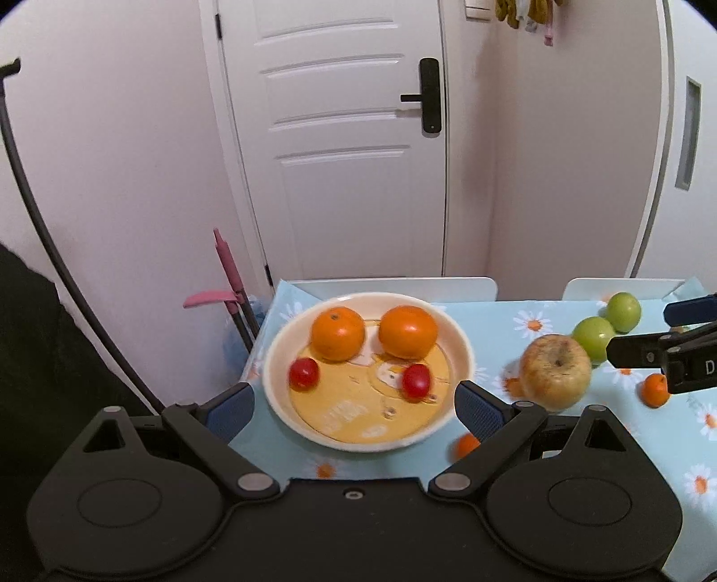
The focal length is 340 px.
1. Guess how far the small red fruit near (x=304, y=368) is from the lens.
314 mm.
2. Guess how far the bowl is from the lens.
390 mm.
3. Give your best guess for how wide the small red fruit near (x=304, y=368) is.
30 mm.
